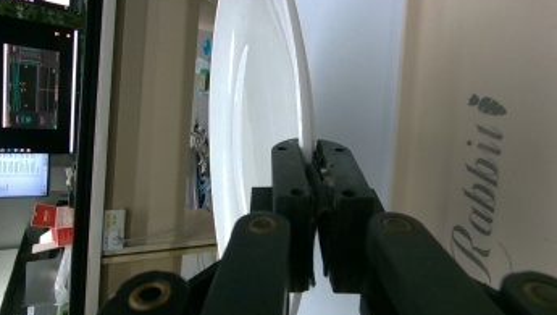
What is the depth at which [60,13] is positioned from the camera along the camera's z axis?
1.574m

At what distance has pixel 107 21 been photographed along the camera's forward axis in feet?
4.291

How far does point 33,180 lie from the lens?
3909mm

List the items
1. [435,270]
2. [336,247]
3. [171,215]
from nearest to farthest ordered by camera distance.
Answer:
1. [435,270]
2. [336,247]
3. [171,215]

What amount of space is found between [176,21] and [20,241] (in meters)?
4.050

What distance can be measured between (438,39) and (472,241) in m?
0.115

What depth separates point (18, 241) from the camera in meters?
4.148

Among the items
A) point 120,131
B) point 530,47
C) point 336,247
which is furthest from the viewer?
point 120,131

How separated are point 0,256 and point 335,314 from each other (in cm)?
521.9

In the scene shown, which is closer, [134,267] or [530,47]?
[530,47]

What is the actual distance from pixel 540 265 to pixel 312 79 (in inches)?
8.22

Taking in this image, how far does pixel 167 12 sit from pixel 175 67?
0.758 feet

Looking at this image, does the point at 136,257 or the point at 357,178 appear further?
the point at 136,257

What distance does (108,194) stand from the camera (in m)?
1.430

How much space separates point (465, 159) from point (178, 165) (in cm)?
149.6

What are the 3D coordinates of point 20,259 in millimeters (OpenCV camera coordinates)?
(-3126, 1230, 4258)

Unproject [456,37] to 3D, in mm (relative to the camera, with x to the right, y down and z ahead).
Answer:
(100, -67, 193)

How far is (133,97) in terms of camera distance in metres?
1.442

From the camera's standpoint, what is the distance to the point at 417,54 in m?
0.212

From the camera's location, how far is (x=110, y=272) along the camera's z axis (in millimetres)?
1425

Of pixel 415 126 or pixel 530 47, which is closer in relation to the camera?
pixel 530 47

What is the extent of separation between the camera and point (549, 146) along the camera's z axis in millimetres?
156

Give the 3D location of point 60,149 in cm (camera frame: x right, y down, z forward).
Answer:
(-103.8, -3.9, 166.3)
